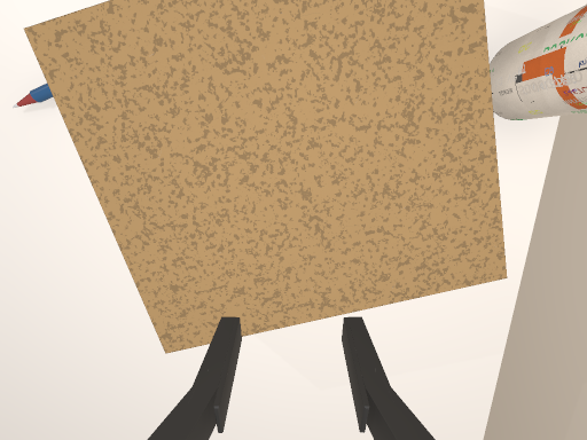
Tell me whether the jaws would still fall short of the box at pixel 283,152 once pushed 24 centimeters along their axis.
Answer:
no
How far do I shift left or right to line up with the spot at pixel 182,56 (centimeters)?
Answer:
left by 6.2 centimeters
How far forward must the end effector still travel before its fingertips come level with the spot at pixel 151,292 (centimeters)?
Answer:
8.7 centimeters
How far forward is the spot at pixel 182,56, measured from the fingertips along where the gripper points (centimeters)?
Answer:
11.2 centimeters
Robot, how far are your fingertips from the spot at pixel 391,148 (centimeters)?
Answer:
12.6 centimeters
